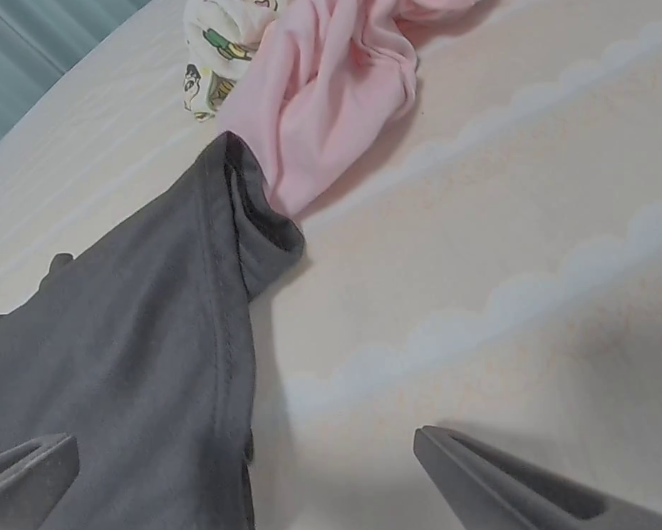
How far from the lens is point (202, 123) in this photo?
268 mm

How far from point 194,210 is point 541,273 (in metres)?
0.134

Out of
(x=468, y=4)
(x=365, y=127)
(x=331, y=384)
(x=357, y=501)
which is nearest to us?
(x=357, y=501)

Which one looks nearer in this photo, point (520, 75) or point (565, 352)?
point (565, 352)

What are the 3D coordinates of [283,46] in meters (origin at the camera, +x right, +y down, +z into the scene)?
(-0.018, -0.100, 0.154)

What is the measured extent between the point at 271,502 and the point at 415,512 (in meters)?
0.048

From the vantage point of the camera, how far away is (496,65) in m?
0.176

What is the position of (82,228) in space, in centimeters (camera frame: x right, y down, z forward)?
(-21.5, -3.2, 27.4)

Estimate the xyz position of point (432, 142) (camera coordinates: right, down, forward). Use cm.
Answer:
(4.8, -5.5, 16.8)

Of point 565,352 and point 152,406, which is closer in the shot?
point 565,352

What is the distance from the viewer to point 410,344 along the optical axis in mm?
128

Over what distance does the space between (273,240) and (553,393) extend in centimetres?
12.0

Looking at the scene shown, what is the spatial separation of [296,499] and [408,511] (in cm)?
3.7

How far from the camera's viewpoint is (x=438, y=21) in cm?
20.3

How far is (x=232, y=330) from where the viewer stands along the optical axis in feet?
0.442

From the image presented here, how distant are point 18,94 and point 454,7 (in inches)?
72.86

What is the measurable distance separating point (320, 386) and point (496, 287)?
7.0cm

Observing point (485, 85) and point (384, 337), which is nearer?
point (384, 337)

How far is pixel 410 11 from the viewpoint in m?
0.192

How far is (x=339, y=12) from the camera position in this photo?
0.158 meters

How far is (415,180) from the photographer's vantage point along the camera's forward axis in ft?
0.530

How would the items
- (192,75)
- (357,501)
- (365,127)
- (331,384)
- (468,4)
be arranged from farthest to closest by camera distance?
(192,75) > (468,4) > (365,127) > (331,384) > (357,501)

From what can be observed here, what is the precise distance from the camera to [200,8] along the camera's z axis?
21.3 cm
